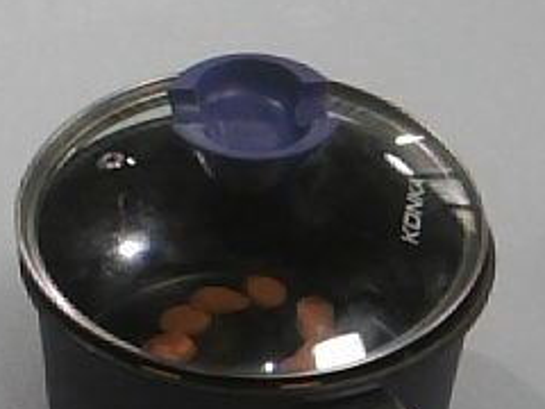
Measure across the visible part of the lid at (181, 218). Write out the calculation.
True size ≈ 16.8 cm
Edge pixels: (19, 218), (482, 218)
Size in the image = 482 − 19 = 463 px
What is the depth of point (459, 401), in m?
0.46
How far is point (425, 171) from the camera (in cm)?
41.3
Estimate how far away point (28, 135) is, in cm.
62.9
